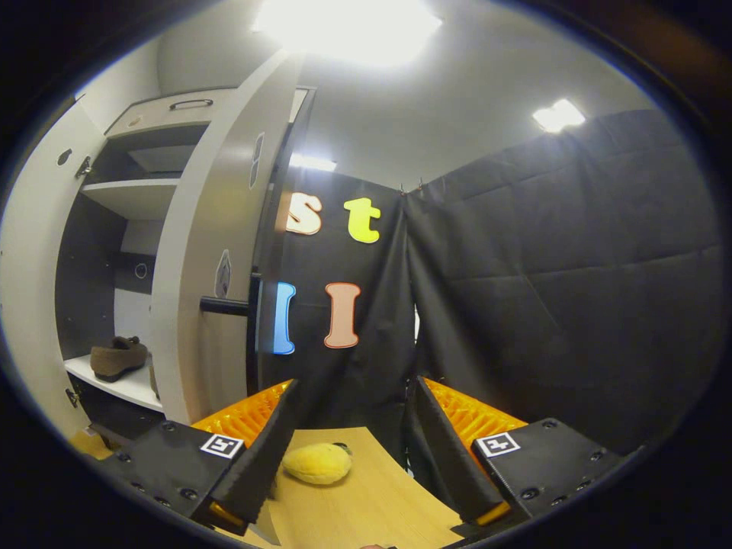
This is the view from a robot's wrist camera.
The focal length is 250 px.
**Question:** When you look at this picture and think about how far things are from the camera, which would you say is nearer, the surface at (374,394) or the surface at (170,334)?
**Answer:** the surface at (170,334)

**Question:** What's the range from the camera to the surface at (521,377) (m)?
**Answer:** 0.56 m

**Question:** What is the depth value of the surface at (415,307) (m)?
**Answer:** 1.09 m

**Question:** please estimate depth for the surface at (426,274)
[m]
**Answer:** 1.04 m

